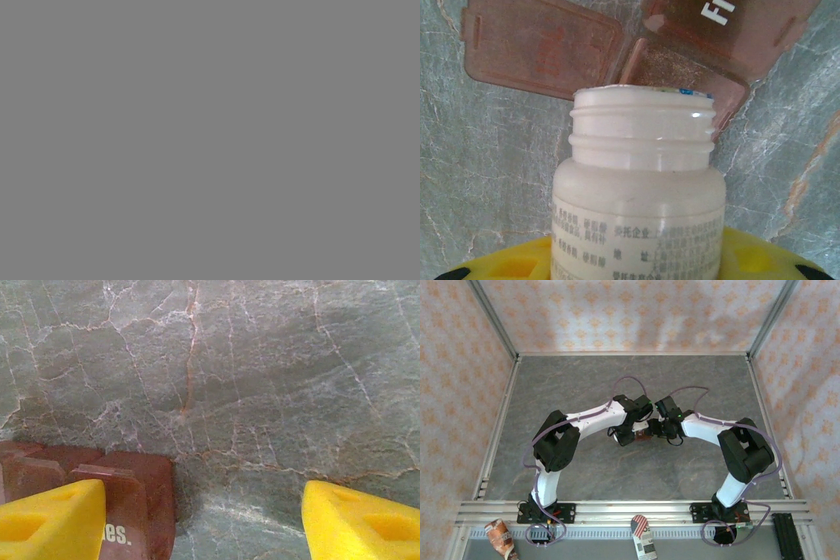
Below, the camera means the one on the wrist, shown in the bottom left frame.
the depth at the containers located at (141,500) in cm?
Answer:
9.1 cm
Do I correct left or right to get aligned with the containers located at (141,500)?
Answer:
Left
